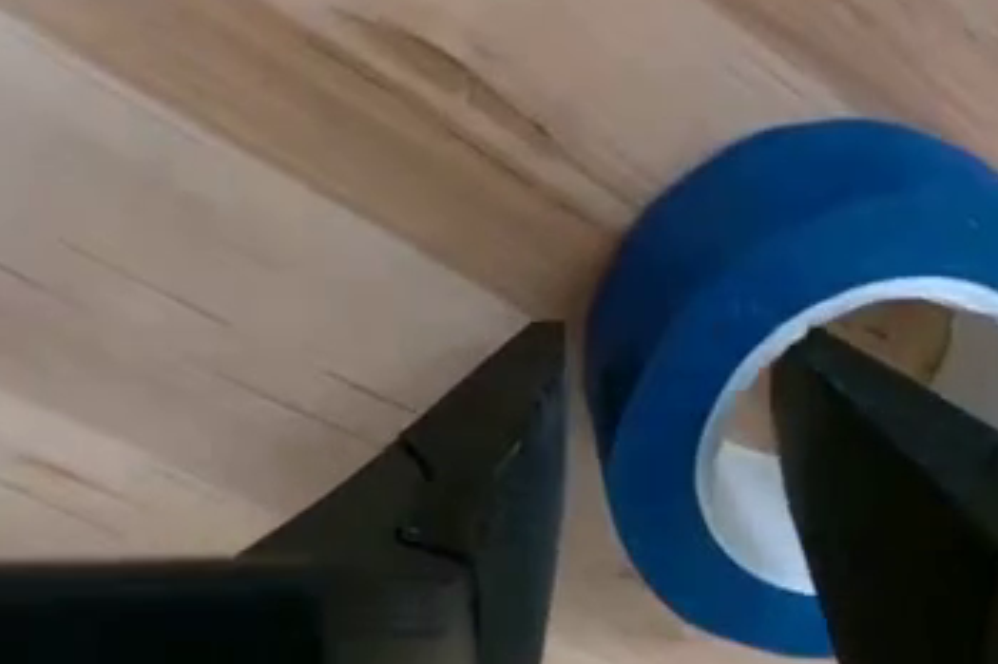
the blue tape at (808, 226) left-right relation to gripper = Right.
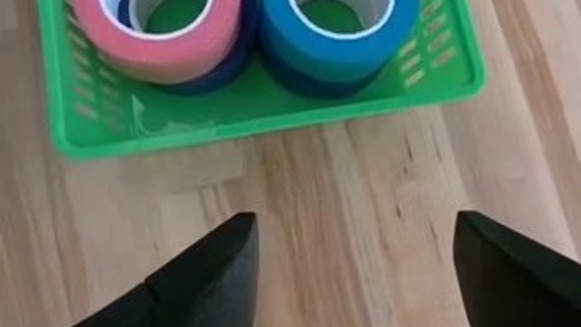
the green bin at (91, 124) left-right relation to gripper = Left.
